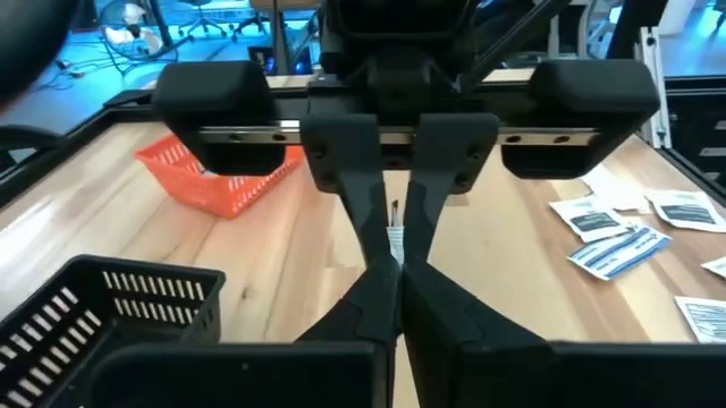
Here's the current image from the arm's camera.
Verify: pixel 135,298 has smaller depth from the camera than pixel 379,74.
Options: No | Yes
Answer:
No
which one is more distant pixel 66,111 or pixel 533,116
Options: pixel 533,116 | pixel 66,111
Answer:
pixel 66,111
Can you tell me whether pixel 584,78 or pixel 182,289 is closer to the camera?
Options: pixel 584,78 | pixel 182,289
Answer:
pixel 584,78
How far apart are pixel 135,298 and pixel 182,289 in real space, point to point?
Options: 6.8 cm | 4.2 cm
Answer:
4.2 cm
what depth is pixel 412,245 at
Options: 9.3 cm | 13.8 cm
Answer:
13.8 cm
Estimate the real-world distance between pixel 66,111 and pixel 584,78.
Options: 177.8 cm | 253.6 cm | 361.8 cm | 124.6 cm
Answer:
361.8 cm
